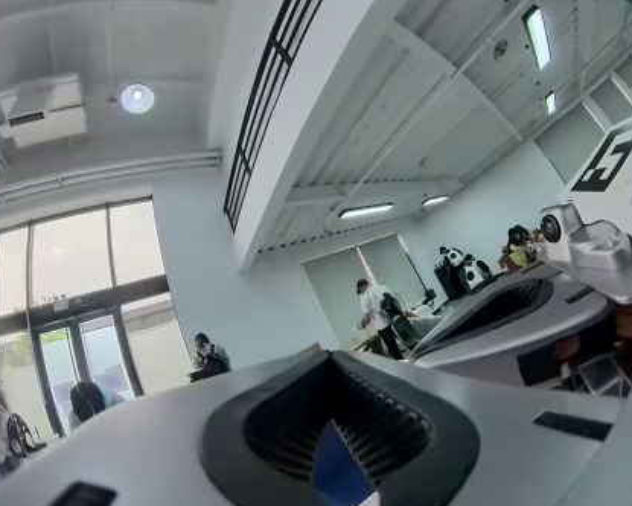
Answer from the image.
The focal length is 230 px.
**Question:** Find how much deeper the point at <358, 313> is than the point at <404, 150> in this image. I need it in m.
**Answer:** 1.63m

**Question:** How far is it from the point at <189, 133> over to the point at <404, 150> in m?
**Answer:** 4.31m

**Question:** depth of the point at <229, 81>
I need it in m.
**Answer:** 2.71m

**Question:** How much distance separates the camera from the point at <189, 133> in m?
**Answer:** 4.19m

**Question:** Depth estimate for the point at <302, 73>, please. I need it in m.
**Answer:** 1.32m

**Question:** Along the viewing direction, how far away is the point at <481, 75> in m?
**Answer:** 1.73m

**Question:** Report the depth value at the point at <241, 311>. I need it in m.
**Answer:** 3.57m

